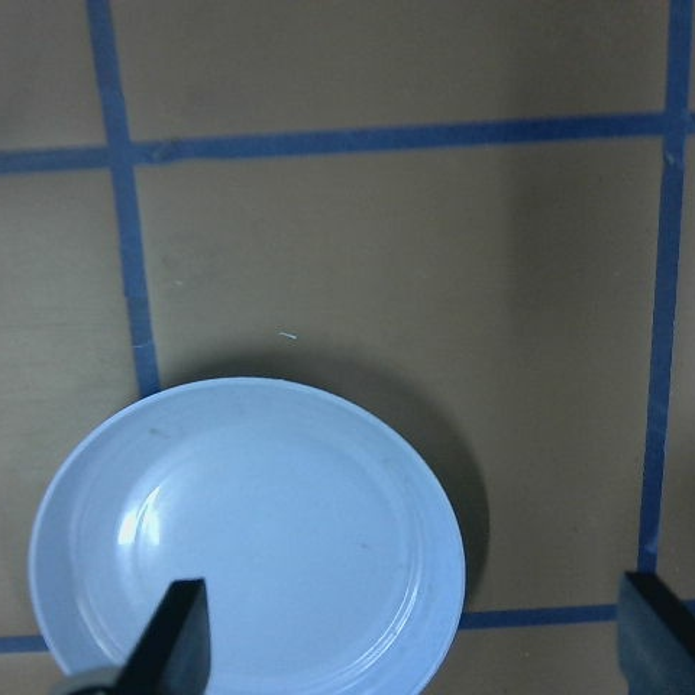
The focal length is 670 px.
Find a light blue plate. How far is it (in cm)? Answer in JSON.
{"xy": [267, 488], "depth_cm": 32.0}
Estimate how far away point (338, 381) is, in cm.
31.1
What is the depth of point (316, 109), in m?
0.28
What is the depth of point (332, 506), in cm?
32.3
